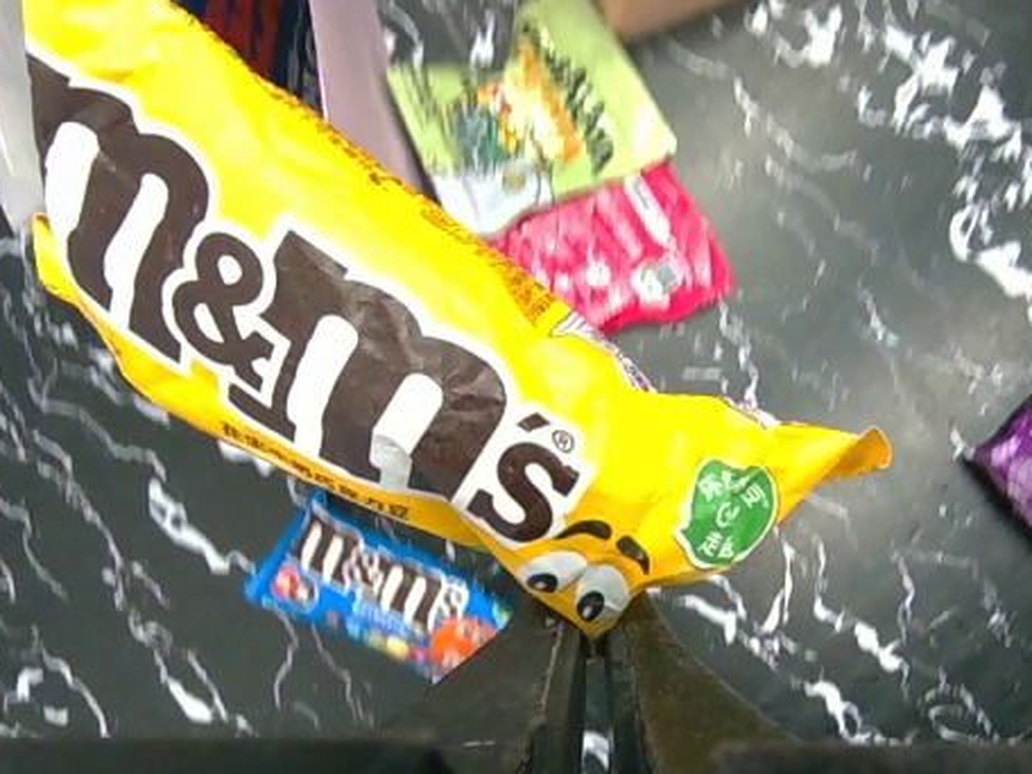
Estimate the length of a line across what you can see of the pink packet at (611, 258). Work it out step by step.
True size ≈ 6.2 cm
Edges: (587, 193), (637, 324)
Size in pixels = √((637 − 587)² + (324 − 193)²) = 140 px
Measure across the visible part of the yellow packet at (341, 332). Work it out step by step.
True size ≈ 3.6 cm
Edges: (265, 458), (424, 197)
Size in pixels = √((424 − 265)² + (458 − 197)²) = 306 px
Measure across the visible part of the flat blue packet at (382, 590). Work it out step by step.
True size ≈ 5.0 cm
Edges: (357, 641), (408, 540)
Size in pixels = √((408 − 357)² + (641 − 540)²) = 113 px
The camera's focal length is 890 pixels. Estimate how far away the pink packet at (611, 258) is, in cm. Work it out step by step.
Distance = focal length × true size ÷ size in pixels = 890 × 6.2 ÷ 140 = 39.4 cm
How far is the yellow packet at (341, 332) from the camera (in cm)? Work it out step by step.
Distance = focal length × true size ÷ size in pixels = 890 × 3.6 ÷ 306 = 10.5 cm
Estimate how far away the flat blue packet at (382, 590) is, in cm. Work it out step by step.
Distance = focal length × true size ÷ size in pixels = 890 × 5.0 ÷ 113 = 39.4 cm
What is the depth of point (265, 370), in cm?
9.8
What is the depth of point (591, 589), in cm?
11.0
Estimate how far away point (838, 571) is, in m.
0.422
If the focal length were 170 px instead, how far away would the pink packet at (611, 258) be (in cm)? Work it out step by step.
Distance = focal length × true size ÷ size in pixels = 170 × 6.2 ÷ 140 = 7.5 cm
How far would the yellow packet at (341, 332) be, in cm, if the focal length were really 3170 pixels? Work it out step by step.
Distance = focal length × true size ÷ size in pixels = 3170 × 3.6 ÷ 306 = 37.3 cm
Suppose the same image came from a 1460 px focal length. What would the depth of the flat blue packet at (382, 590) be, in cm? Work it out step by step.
Distance = focal length × true size ÷ size in pixels = 1460 × 5.0 ÷ 113 = 64.6 cm
